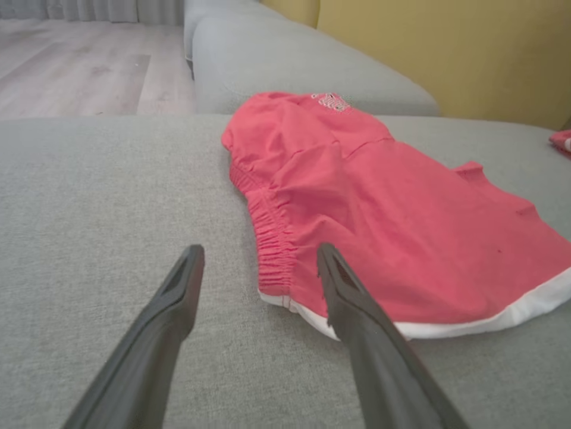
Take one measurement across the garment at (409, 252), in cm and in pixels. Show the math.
True span: about 24.0 cm
Endpoints: (230, 165), (537, 315)
Span in pixels = sqrt((537 - 230)^2 + (315 - 165)^2) = 342 px
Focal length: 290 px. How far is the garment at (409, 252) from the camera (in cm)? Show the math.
Depth = focal length * true span / span in pixels = 290 * 24.0 / 342 = 20.4 cm
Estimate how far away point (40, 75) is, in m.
1.529
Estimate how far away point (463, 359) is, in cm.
16.5
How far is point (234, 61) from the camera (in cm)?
70.1
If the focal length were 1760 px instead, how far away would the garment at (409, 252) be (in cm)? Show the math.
Depth = focal length * true span / span in pixels = 1760 * 24.0 / 342 = 123.5 cm
